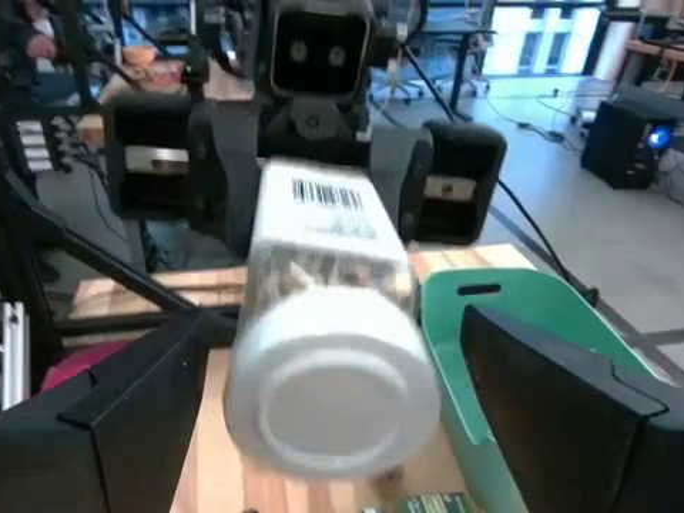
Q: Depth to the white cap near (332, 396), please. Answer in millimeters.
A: I'd estimate 89 mm.
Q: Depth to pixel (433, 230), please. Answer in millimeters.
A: I'd estimate 242 mm.
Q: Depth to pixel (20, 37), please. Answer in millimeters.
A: I'd estimate 1477 mm.
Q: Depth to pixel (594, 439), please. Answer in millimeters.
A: I'd estimate 70 mm.
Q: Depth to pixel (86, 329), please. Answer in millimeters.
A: I'd estimate 594 mm.
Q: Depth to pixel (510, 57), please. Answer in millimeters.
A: I'd estimate 5016 mm.
